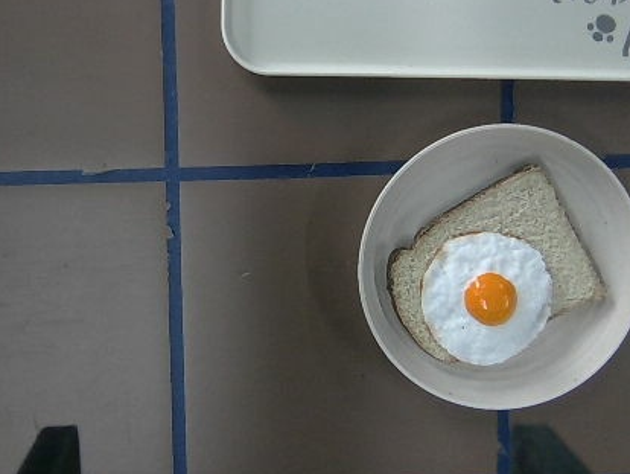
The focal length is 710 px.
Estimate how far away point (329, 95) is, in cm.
49.9
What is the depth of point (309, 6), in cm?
49.2
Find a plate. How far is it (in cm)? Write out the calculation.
Pixel: (467, 160)
Endpoints: (501, 125), (501, 407)
Span in pixels = 407 - 125 = 282 px
True span ~ 19.6 cm
Depth = focal length * true span / span in pixels = 710 * 19.6 / 282 = 49.3 cm
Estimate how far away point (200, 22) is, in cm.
49.5
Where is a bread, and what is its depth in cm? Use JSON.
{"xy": [519, 206], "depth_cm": 48.8}
